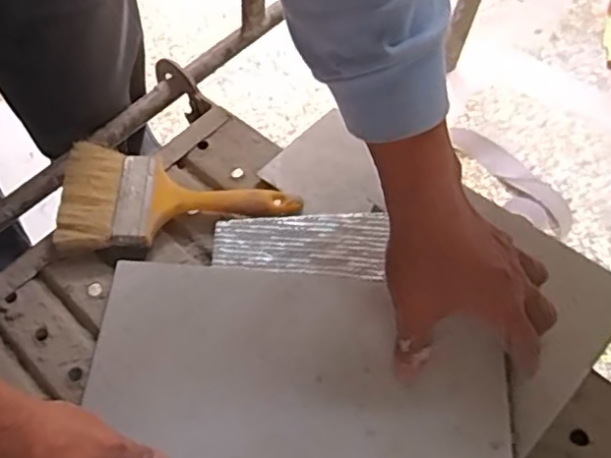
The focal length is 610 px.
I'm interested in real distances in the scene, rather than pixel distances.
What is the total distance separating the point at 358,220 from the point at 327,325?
0.323 feet

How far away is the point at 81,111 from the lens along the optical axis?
58.1 centimetres

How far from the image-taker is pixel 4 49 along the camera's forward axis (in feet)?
1.681

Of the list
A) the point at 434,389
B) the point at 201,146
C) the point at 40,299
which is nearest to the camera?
the point at 434,389

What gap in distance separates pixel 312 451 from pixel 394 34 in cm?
28.0

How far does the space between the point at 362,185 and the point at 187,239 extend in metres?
0.165

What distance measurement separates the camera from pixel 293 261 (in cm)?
51.7

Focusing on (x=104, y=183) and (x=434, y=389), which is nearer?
(x=434, y=389)

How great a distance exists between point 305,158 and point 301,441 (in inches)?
10.50

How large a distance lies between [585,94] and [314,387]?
1.118m

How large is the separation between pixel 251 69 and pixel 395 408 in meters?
1.026

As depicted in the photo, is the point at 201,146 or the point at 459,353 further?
the point at 201,146

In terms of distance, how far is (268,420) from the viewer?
17.46 inches

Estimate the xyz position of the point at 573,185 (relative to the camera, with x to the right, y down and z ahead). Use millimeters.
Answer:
(479, -83, 1247)

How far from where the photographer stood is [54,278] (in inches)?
20.49

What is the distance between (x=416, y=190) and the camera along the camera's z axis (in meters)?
0.404

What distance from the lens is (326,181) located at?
576mm

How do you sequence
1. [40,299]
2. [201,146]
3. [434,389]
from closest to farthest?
1. [434,389]
2. [40,299]
3. [201,146]

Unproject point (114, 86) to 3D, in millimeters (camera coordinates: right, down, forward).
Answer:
(-199, -148, 605)

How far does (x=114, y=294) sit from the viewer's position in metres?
0.494

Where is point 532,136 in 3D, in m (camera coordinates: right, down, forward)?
(0.436, -0.187, 1.324)

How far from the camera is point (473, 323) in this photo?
1.581 ft
